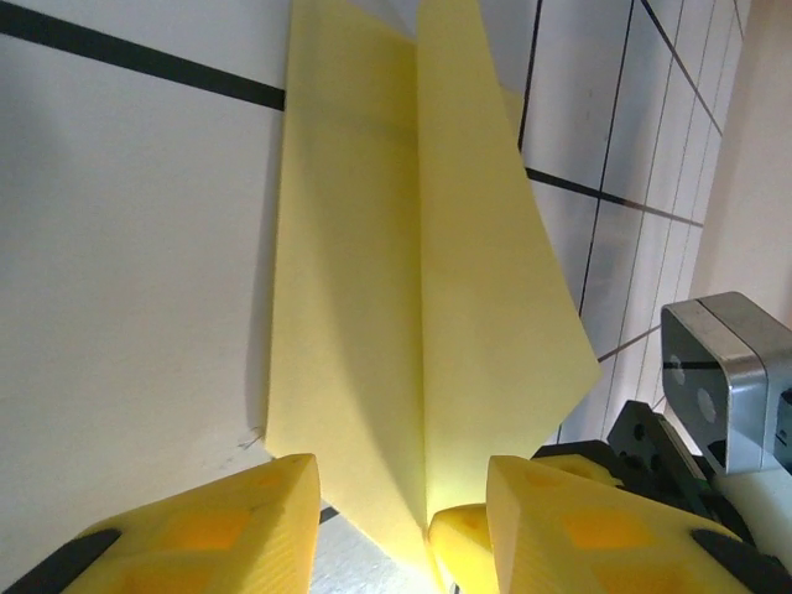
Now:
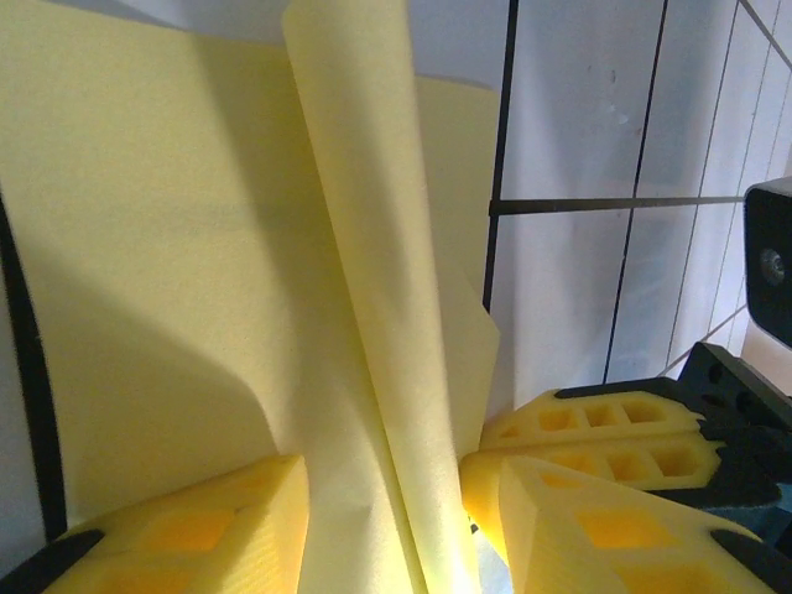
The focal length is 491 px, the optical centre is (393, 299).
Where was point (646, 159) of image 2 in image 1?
[610, 161]
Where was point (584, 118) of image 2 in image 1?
[572, 118]
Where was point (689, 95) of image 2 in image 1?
[639, 120]
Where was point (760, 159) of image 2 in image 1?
[689, 186]
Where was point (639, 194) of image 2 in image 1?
[603, 191]
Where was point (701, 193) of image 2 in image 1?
[645, 203]
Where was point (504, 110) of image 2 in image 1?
[526, 100]
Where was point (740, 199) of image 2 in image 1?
[674, 218]
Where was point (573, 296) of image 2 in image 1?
[558, 255]
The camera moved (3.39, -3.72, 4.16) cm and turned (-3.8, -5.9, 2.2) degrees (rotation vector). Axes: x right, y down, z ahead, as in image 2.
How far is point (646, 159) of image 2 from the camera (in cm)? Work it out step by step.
Match in image 1: (610, 161)
Lens distortion: small
Without the rotation = (610, 161) rotated by (3.8, 5.9, -2.2) degrees = (673, 107)
Parallax in y = 107 - 159 = -52 px
Pixels from centre = 107 - 299 = -192 px
Depth = (focal length * move down - pixels from centre * move ahead) / parallax = (491 * (-3.72) - (-192) * 4.16) / (-52) = (-1826.52 - (-798.72)) / (-52) = -1027.8 / (-52) = 19.8 cm
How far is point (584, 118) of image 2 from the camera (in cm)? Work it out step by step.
Match in image 1: (572, 118)
Lens distortion: small
Without the rotation = (572, 118) rotated by (3.8, 5.9, -2.2) degrees = (629, 63)
Parallax in y = 63 - 118 = -55 px
Pixels from centre = 63 - 299 = -236 px
Depth = (focal length * move down - pixels from centre * move ahead) / parallax = (491 * (-3.72) - (-236) * 4.16) / (-55) = (-1826.52 - (-981.76)) / (-55) = -844.76 / (-55) = 15.4 cm
